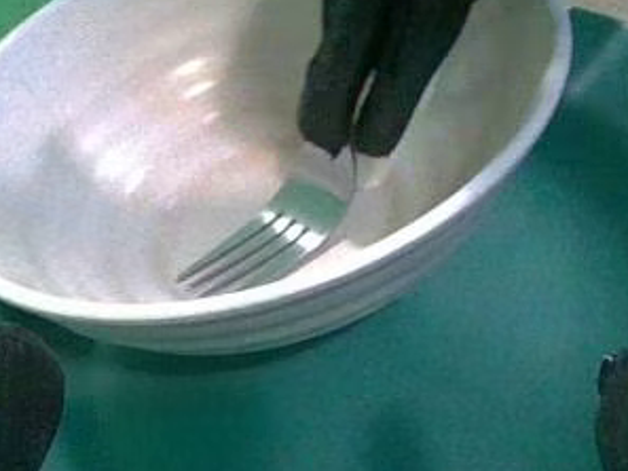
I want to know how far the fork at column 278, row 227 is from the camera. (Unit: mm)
237 millimetres
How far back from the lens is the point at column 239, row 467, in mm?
197 millimetres
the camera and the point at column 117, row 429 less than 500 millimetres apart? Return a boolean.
true
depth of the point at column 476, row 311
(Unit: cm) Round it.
21 centimetres
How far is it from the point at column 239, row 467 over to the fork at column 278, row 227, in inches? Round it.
3 inches
